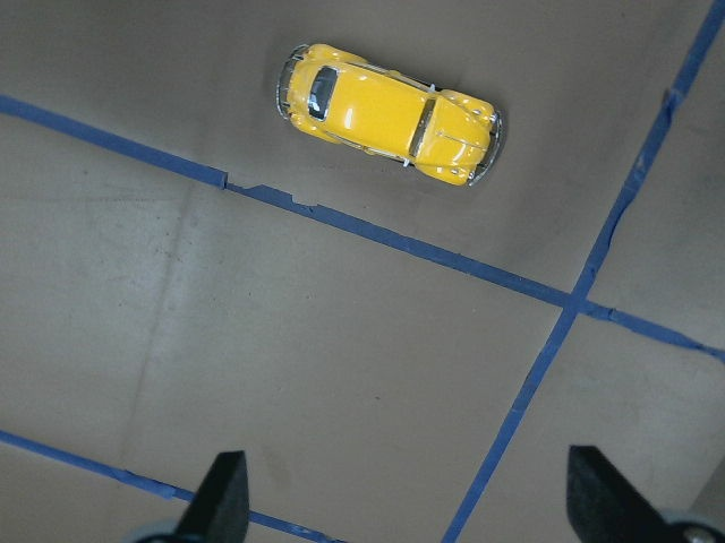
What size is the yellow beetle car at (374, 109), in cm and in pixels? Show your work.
True size ≈ 13.3 cm
Edge pixels: (280, 76), (499, 154)
Size in the image = sqrt((499 - 280)^2 + (154 - 76)^2) = 232 px
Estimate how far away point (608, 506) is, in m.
0.120
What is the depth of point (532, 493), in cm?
38.3
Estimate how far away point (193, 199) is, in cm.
32.8
